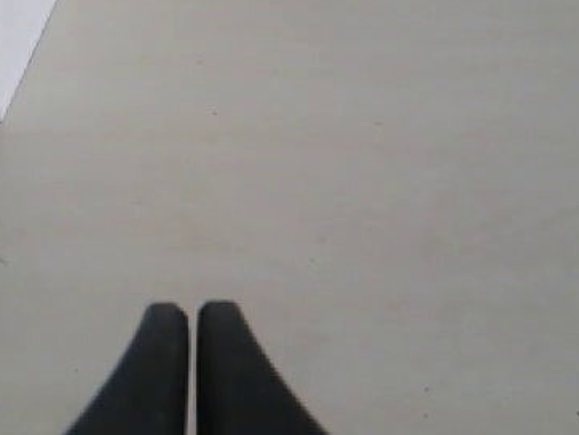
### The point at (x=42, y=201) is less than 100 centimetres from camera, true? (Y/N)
Y

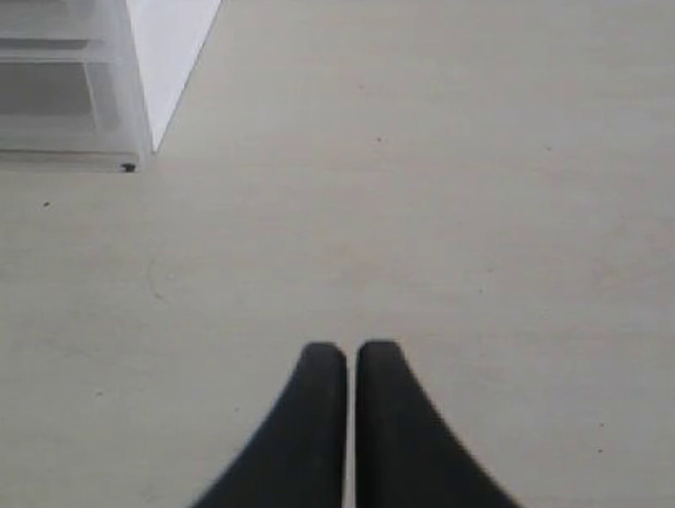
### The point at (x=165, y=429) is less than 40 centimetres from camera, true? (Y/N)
Y

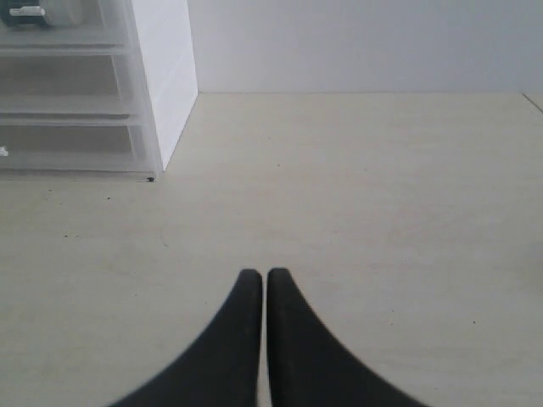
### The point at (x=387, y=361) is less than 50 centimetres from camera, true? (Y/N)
Y

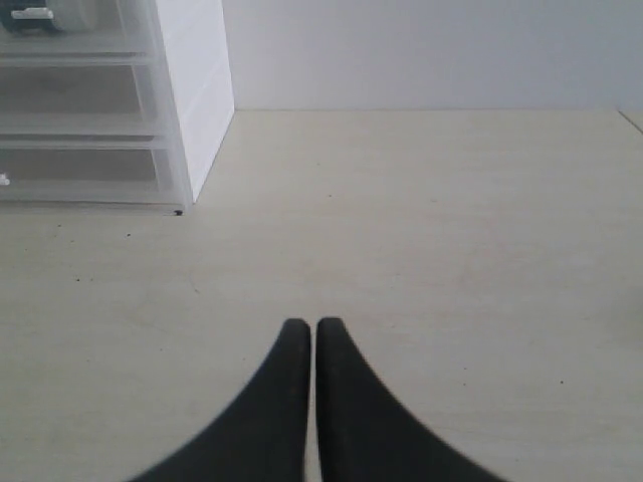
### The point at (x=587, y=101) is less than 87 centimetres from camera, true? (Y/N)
Y

